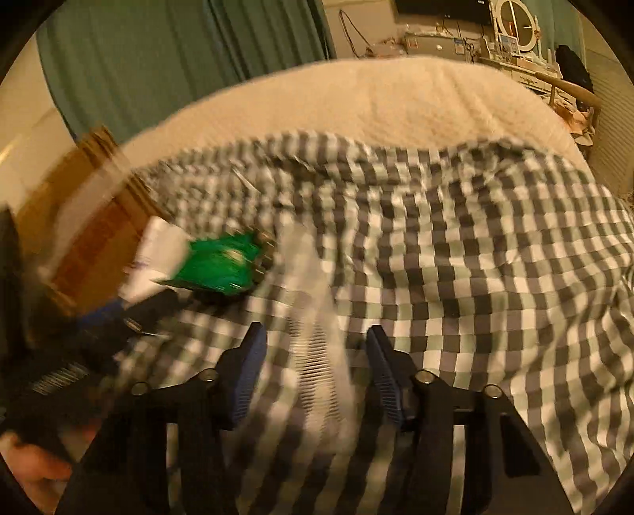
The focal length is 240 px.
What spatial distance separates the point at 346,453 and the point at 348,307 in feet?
0.275

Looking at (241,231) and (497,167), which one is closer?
(497,167)

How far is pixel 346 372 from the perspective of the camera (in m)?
0.121

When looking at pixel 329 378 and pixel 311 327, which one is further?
pixel 311 327

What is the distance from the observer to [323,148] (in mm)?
193

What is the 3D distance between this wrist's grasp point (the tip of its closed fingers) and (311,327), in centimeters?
1.3

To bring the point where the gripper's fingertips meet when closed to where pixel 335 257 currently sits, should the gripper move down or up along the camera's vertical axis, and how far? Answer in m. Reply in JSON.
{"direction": "up", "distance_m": 0.042}

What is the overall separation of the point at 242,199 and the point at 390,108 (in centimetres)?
17.8

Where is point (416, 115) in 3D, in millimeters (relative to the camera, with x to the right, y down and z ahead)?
(97, -146, 191)

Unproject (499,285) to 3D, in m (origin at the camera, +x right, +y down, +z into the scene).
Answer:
(0.096, 0.011, 0.102)

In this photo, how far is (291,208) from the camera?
0.193 m

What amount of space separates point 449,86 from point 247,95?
0.932 feet

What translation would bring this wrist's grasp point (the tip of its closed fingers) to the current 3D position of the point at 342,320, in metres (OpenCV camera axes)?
(0.014, -0.005, 0.011)

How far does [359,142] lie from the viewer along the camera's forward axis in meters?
0.201

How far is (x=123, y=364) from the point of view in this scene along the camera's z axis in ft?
0.449

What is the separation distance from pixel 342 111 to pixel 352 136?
4.7cm

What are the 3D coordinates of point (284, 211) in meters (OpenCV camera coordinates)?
(-0.026, -0.044, 0.195)

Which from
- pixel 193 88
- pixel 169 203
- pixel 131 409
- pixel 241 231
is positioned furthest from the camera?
pixel 193 88

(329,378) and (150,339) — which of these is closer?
(329,378)

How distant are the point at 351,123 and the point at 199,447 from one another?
0.851ft

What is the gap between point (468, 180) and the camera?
0.139 metres

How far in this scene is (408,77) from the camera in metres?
0.216

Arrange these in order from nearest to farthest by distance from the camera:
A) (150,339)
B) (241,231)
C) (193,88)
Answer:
1. (150,339)
2. (241,231)
3. (193,88)

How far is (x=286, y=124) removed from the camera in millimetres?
233

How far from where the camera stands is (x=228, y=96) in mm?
315

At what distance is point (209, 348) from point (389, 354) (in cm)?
11.2

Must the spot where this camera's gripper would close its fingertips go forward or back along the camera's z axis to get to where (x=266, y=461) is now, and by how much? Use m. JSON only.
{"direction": "back", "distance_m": 0.040}
